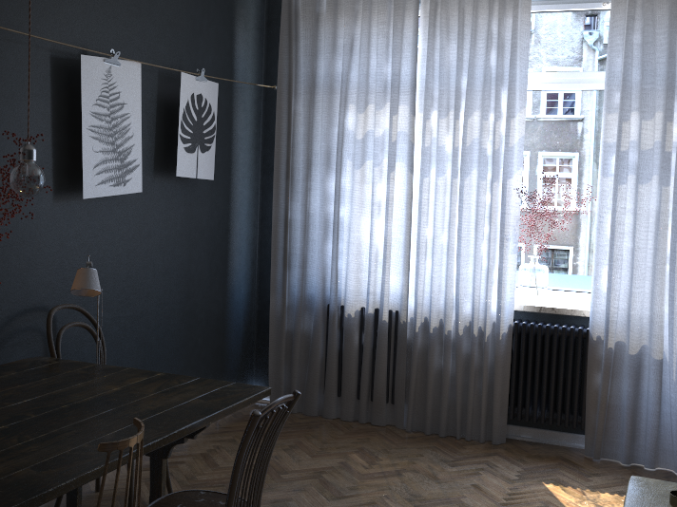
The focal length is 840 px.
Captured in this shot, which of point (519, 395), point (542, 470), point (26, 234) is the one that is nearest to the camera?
point (26, 234)

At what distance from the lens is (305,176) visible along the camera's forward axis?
542 centimetres

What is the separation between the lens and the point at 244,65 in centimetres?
545

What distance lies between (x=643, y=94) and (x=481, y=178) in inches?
39.3

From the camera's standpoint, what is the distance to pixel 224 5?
5.17m

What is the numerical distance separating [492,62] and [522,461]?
231 cm

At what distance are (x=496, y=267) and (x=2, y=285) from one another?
2.77 meters

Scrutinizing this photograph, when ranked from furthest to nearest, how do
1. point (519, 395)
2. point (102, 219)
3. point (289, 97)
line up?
point (289, 97)
point (519, 395)
point (102, 219)

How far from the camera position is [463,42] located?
499 cm

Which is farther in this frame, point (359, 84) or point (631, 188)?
point (359, 84)

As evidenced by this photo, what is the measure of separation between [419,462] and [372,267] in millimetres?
1270

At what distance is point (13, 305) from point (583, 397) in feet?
10.3

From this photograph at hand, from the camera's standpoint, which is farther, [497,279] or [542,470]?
[497,279]

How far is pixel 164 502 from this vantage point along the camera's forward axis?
2899 millimetres

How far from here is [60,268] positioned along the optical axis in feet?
12.9

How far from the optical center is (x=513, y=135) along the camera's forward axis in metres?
4.89

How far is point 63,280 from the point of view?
3965 mm

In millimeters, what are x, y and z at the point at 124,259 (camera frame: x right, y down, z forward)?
(-1115, 32, 4392)

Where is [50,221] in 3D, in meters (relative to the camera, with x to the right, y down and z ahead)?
(-1.31, -0.15, 3.86)

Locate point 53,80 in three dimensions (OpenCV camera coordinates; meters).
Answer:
(-1.29, -0.78, 3.81)

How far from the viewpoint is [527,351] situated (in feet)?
16.8

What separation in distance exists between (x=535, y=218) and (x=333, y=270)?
4.30ft
